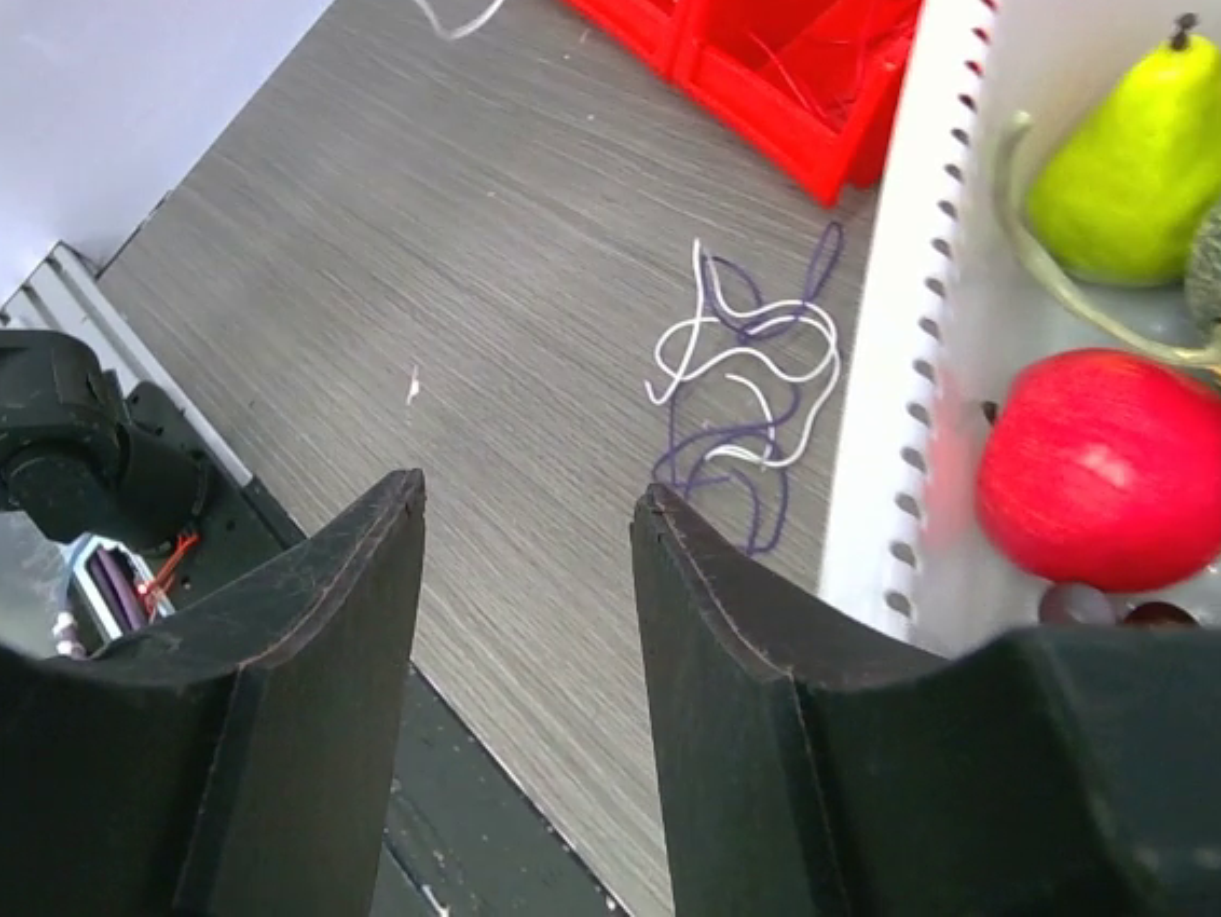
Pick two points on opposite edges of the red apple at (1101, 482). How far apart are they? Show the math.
Physical span ≈ 7.4 cm
Opposite edges: (1101, 350), (1101, 590)
Apparent span = 590 − 350 = 240 px
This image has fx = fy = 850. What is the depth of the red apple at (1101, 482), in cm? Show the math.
Distance = focal length × physical span ÷ apparent span = 850 × 7.4 ÷ 240 = 26.2 cm
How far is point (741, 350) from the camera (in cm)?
36.6
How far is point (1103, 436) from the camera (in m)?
0.247
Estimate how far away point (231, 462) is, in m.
0.503
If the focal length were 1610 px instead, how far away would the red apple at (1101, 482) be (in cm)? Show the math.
Distance = focal length × physical span ÷ apparent span = 1610 × 7.4 ÷ 240 = 49.6 cm
